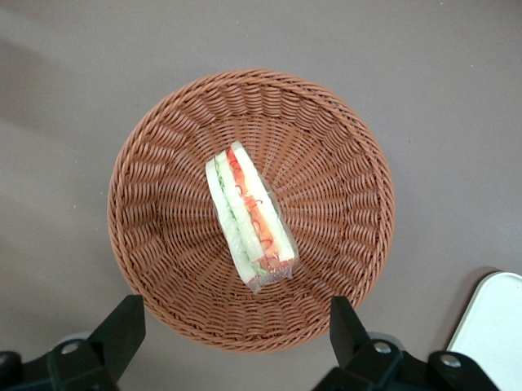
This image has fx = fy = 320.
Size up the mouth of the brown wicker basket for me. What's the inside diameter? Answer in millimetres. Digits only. 271
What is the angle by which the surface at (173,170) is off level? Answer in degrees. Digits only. 8
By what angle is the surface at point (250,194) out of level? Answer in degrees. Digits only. 40
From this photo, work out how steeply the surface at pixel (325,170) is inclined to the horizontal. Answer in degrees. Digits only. 14
